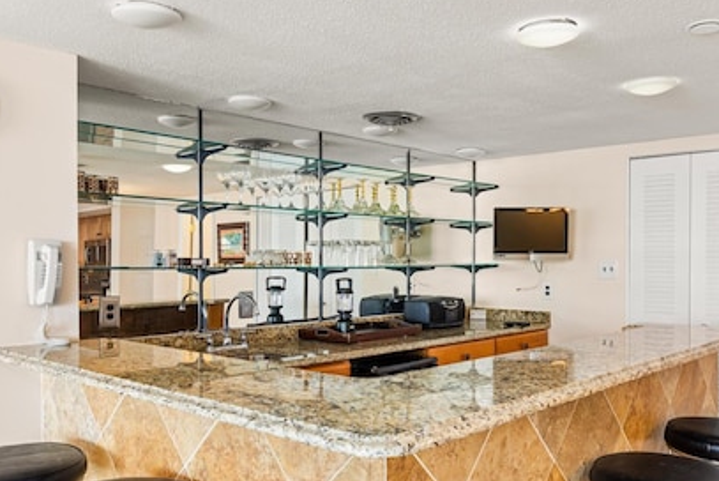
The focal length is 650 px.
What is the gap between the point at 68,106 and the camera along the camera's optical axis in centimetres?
256

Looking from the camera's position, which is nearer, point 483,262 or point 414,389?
point 414,389

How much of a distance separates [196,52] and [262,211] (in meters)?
1.27

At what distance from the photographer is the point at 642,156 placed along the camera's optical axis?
4344 mm

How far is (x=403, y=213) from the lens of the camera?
4.47 m

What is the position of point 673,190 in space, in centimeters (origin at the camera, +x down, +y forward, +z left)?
(-33, 419, -205)

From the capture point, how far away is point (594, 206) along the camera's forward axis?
463 cm

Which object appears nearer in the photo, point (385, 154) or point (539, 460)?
point (539, 460)

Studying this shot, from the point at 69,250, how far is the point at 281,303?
1.55 m

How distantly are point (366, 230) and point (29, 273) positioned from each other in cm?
230

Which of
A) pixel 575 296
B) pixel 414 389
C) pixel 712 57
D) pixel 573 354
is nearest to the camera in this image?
pixel 414 389

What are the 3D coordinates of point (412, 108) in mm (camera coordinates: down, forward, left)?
(-694, 3467, -284)

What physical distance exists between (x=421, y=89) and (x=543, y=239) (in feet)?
6.78

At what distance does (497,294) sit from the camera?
5199 mm

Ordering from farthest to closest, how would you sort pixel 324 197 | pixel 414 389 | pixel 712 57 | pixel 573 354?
pixel 324 197
pixel 712 57
pixel 573 354
pixel 414 389

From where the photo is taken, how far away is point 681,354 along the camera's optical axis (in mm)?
2084

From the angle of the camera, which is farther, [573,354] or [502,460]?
[573,354]

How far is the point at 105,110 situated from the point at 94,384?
211 centimetres

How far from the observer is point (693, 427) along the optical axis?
7.40ft

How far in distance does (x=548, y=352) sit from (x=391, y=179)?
253 centimetres

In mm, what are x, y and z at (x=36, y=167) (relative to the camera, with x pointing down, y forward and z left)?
(-270, 2469, 1199)

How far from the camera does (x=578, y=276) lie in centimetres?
471

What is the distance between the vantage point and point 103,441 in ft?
6.93
